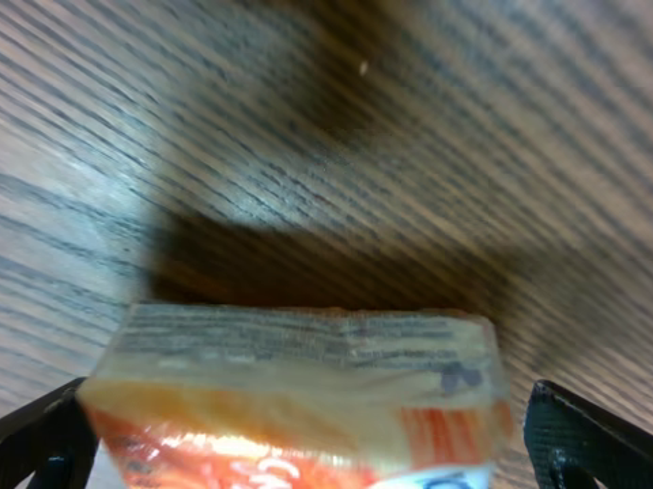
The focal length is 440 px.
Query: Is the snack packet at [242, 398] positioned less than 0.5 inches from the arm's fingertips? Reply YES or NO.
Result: NO
